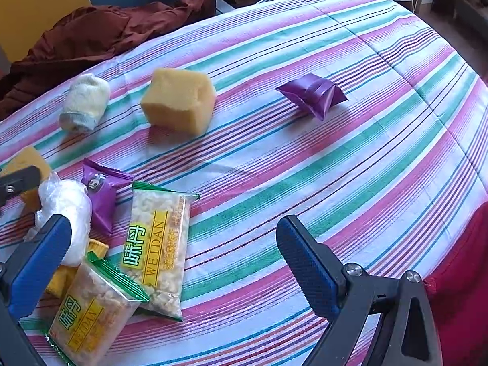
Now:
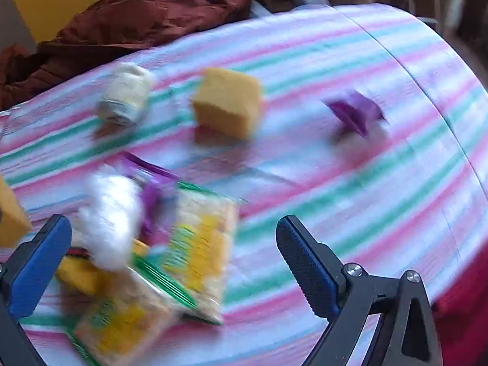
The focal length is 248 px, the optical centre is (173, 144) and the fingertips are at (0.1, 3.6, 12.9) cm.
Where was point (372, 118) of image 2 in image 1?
[332, 99]
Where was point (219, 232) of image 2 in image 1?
[173, 228]
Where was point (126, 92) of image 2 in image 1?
[84, 102]
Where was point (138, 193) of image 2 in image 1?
[96, 196]
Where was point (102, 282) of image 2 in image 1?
[67, 282]
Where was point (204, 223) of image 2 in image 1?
[157, 221]
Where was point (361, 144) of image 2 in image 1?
[322, 126]
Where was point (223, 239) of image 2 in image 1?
[176, 234]
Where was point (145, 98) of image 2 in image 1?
[104, 106]
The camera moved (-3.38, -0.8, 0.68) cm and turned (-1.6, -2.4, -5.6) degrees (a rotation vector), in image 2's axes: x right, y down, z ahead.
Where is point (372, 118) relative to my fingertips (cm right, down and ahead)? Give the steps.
Match in image 1: (332, 99)
Lens distortion: too large to triangulate
Depth ~ 17.8 cm
Right of the camera ~ 19.0 cm
Down from the camera ~ -2.4 cm
From the fingertips = (right, down, depth) - fingertips = (19.0, -2.4, 17.8) - (0.1, 3.6, 12.9) = (18.9, -6.0, 4.9) cm
If I closed now, would that point be between the fingertips? no
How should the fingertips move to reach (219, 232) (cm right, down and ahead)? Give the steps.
Match in image 1: (173, 228)
Lens distortion: too large to triangulate
Depth ~ 17.3 cm
Right of the camera ~ 3.5 cm
Down from the camera ~ 6.6 cm
From the fingertips = (right, down, depth) - fingertips = (3.5, 6.6, 17.3) - (0.1, 3.6, 12.9) = (3.4, 3.0, 4.4) cm
If I closed now, would that point be between the fingertips? no
